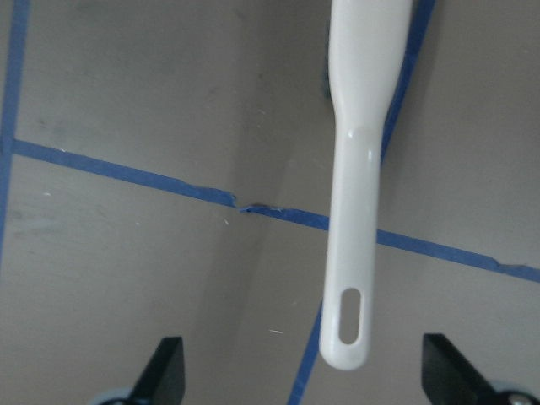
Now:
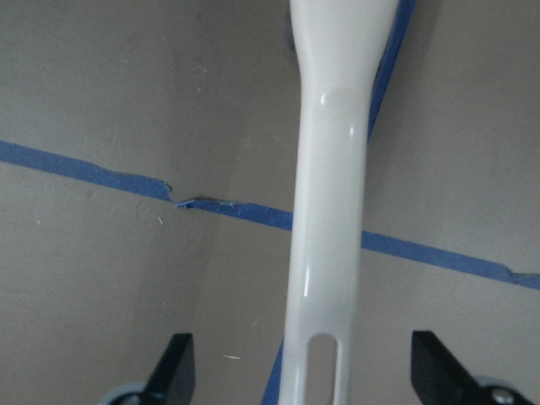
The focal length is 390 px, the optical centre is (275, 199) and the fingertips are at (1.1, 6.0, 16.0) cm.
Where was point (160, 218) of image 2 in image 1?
[226, 220]
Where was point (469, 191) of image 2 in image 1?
[461, 198]
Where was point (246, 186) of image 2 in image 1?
[291, 195]
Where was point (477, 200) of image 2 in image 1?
[468, 205]
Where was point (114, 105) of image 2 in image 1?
[198, 137]
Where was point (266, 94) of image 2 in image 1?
[306, 129]
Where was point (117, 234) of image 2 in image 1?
[194, 232]
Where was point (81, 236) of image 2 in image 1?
[167, 234]
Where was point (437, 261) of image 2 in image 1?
[438, 254]
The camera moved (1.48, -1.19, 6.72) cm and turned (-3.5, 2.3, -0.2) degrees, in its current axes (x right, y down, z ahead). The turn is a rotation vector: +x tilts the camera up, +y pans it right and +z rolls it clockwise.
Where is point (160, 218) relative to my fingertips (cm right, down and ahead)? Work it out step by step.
Same point in image 1: (226, 220)
Lens distortion: small
Without the rotation = (226, 220) rotated by (3.5, -2.3, 0.2) degrees = (210, 196)
Parallax in x = 210 − 160 = 50 px
Pixels from centre = 210 − 275 = -65 px
Depth = (focal length × move right − pixels from centre × move ahead) / parallax = (390 × 1.48 − (-65) × 6.72) / 50 = (577.2 − (-436.8)) / 50 = 1014 / 50 = 20.3 cm
Right of the camera = (x − centre x) × depth / focal length = (160 − 275) × 20.3 / 390 = -6.0 cm
Down from the camera = (y − centre y) × depth / focal length = (218 − 199) × 20.3 / 390 = 1.0 cm
From the fingertips = (right, down, depth) − fingertips = (-6.0, 1.0, 20.3) − (1.1, 6.0, 16.0) = (-7.1, -5.0, 4.3) cm
If I closed now, would that point be between the fingertips? no
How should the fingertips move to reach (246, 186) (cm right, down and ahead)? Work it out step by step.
Same point in image 1: (291, 195)
Lens distortion: small
Without the rotation = (291, 195) rotated by (3.5, -2.3, 0.2) degrees = (275, 171)
Parallax in x = 275 − 246 = 29 px
Pixels from centre = 275 − 275 = 0 px
Depth = (focal length × move right − pixels from centre × move ahead) / parallax = (390 × 1.48 − 0 × 6.72) / 29 = (577.2 − 0) / 29 = 577.2 / 29 = 19.9 cm
Right of the camera = (x − centre x) × depth / focal length = (246 − 275) × 19.9 / 390 = -1.5 cm
Down from the camera = (y − centre y) × depth / focal length = (186 − 199) × 19.9 / 390 = -0.7 cm
From the fingertips = (right, down, depth) − fingertips = (-1.5, -0.7, 19.9) − (1.1, 6.0, 16.0) = (-2.6, -6.7, 3.9) cm
If I closed now, would that point be between the fingertips? no
